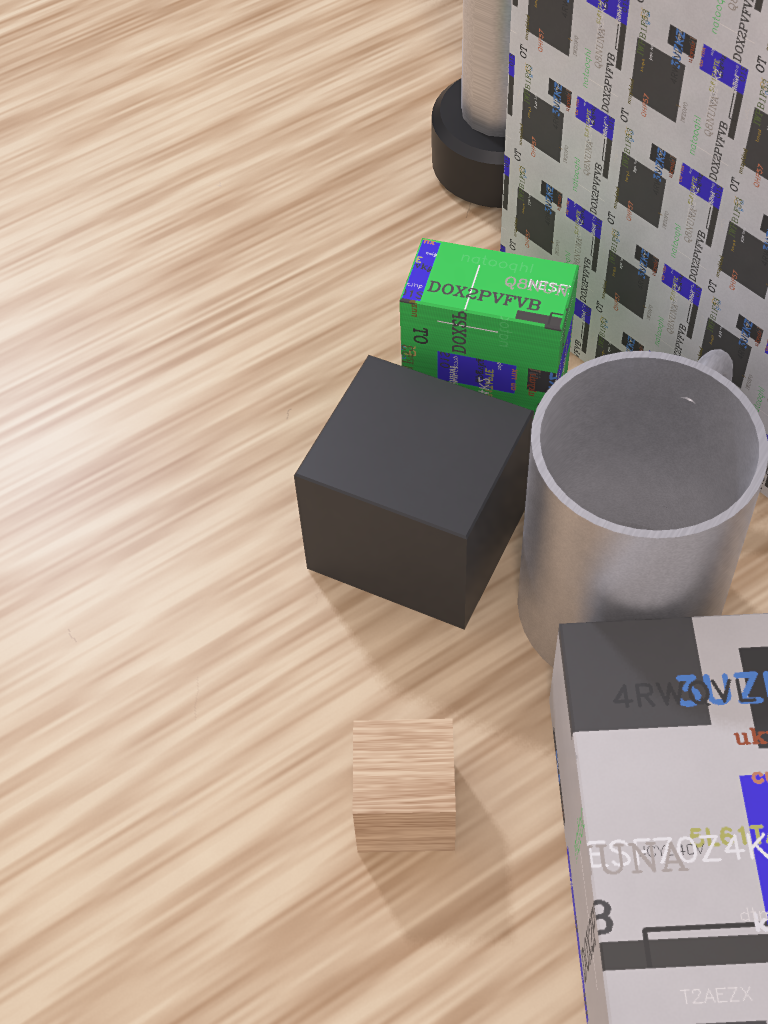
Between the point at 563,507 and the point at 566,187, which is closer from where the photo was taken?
the point at 563,507

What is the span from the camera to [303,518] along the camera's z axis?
1.832 feet

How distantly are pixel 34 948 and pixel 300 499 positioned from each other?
18.5 centimetres

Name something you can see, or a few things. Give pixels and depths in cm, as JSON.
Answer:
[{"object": "block", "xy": [404, 785], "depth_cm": 49.8}, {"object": "box", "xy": [488, 320], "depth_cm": 54.9}]

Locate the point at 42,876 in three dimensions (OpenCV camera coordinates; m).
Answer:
(-0.122, 0.130, 0.520)

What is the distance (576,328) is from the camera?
635 millimetres

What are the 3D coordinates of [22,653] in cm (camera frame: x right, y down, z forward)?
(-14.2, 5.6, 57.2)

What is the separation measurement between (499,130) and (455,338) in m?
0.162

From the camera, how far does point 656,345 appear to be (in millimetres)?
598

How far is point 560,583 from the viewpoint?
0.512 m

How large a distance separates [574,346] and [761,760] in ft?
0.768

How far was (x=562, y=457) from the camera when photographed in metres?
0.543

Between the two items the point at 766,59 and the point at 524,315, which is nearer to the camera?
the point at 766,59

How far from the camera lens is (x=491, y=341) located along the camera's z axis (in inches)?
21.98

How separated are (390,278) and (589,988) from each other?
342 mm

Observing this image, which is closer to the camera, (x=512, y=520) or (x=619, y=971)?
(x=619, y=971)

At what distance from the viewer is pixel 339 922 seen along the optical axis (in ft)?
1.664

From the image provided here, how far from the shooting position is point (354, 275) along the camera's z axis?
68.2cm
